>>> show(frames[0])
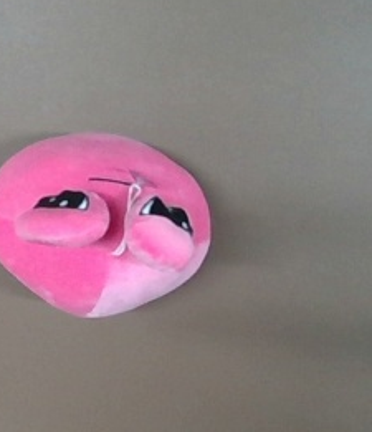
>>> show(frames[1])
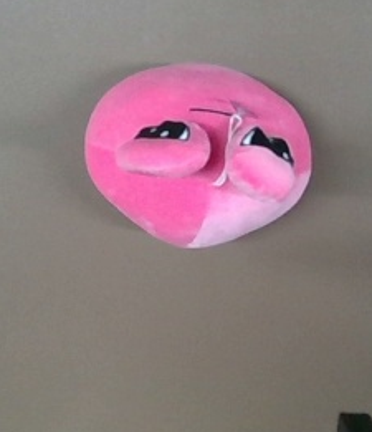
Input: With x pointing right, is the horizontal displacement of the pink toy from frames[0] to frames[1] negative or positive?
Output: positive
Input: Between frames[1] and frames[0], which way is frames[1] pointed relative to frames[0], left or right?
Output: left
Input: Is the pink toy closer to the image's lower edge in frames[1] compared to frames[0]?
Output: no
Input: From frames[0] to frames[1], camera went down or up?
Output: down
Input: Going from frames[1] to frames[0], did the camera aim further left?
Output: no
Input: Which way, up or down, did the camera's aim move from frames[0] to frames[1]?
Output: down
